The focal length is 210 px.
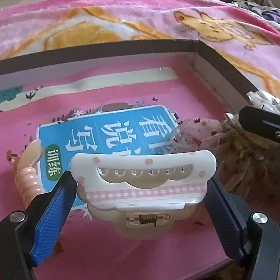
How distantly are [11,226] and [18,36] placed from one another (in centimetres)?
36.1

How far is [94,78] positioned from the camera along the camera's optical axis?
22.7cm

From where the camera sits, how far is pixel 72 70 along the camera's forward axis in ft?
0.73

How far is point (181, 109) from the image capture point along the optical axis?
0.21 metres

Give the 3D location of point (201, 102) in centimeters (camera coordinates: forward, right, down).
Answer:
(22.0, 6.6, -3.9)

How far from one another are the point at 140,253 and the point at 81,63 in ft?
0.64

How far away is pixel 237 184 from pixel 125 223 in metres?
0.08

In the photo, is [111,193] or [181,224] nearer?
[111,193]

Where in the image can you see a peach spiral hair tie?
(28,174)

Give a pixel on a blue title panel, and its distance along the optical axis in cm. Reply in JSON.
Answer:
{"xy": [103, 133], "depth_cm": 17.5}

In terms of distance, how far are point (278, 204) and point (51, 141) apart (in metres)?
0.19

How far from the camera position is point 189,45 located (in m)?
0.25

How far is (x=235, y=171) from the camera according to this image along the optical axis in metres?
0.14

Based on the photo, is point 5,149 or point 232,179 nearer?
point 232,179

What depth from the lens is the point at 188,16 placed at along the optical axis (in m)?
0.42

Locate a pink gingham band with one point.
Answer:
[144, 193]

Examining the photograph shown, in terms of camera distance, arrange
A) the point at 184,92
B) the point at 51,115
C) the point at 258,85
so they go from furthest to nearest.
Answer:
the point at 258,85 > the point at 184,92 > the point at 51,115

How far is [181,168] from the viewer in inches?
4.22

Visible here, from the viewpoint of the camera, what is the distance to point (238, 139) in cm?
14.4

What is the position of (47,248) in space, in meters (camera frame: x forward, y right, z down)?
(0.073, -0.037, 0.045)
